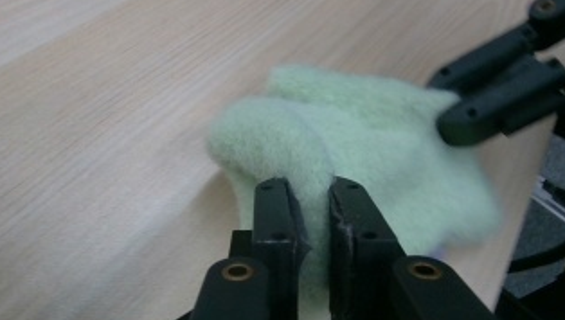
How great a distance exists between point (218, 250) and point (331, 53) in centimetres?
11.1

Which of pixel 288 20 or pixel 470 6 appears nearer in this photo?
pixel 288 20

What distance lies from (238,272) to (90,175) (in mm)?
79

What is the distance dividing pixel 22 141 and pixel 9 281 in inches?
1.77

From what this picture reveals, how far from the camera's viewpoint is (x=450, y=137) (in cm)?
14.0

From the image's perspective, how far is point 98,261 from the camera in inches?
4.40

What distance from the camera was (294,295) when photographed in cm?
7.4

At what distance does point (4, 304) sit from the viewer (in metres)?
0.10

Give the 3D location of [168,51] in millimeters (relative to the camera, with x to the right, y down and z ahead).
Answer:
(-46, -44, 159)

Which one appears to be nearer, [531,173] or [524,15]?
[531,173]

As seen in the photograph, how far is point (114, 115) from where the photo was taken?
0.450 feet

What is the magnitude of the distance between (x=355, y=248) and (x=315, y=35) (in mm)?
140

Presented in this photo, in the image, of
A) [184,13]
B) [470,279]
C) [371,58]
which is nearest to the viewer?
[470,279]

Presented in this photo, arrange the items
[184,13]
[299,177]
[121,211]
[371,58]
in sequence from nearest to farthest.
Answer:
1. [299,177]
2. [121,211]
3. [184,13]
4. [371,58]

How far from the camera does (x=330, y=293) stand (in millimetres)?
91

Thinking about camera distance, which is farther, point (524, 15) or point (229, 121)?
point (524, 15)

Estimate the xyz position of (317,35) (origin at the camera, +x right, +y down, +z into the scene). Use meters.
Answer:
(0.017, -0.060, 0.191)

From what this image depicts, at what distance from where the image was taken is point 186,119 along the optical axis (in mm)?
145

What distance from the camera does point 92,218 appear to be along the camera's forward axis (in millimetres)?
118

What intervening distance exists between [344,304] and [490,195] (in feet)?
0.31

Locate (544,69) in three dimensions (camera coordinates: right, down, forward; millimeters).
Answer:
(82, -29, 126)

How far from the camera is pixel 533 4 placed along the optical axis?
13.8 centimetres

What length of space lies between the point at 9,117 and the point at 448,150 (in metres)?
0.15
